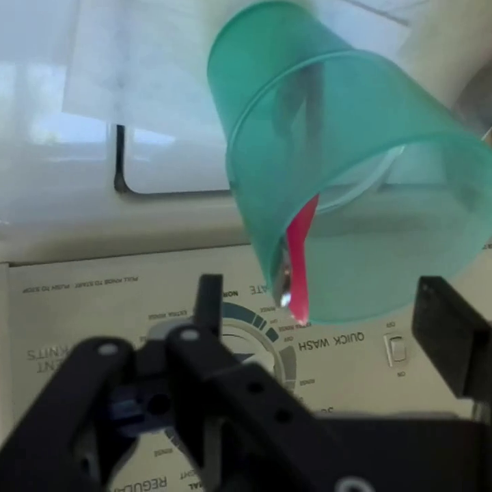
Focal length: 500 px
**Question:** Depth to the green cup, please. Use a full sentence.
**Answer:** The depth of the green cup is 15.4 cm.

**Question:** Would a ruler show the green cup as wider than 10 cm? True or false?
**Answer:** False

**Question:** how long is the green cup
Use a full sentence.
**Answer:** Taking its longest dimension, the green cup measures about 14.7 cm.

